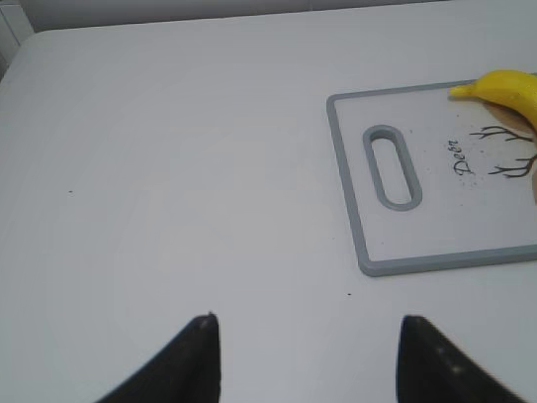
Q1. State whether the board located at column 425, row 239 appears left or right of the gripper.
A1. Going by the photo, right.

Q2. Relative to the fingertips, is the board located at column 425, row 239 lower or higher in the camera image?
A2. In the camera image, the board located at column 425, row 239 appears higher than the fingertips.

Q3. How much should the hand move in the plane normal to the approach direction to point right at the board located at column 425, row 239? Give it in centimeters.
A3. It's 10.2 cm to the right and 8.3 cm down in the gripper's frame.

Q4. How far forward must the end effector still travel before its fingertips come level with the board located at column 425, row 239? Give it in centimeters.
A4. Estimated 27.6 cm.

